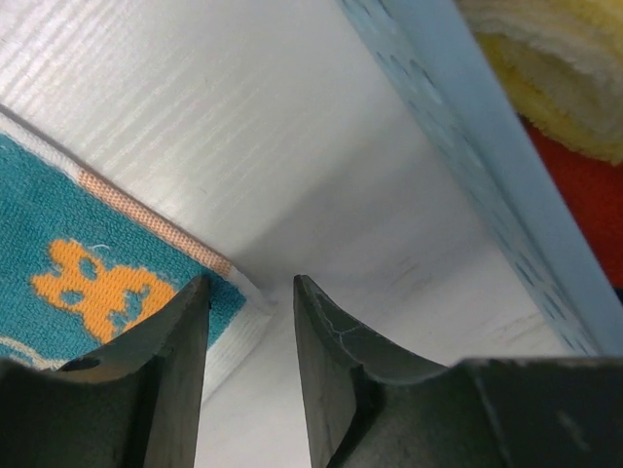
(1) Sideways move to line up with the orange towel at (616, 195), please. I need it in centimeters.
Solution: right 7.8 cm
